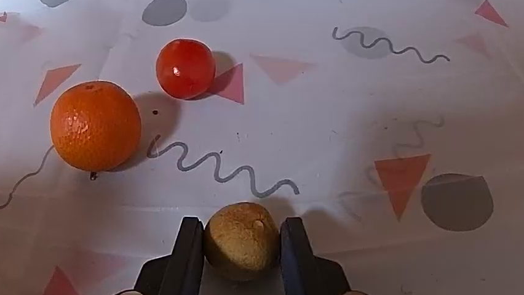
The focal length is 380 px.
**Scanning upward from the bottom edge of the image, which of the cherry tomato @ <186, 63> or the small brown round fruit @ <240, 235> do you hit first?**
The small brown round fruit.

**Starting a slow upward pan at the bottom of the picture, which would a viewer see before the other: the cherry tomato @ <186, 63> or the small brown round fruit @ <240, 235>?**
The small brown round fruit.

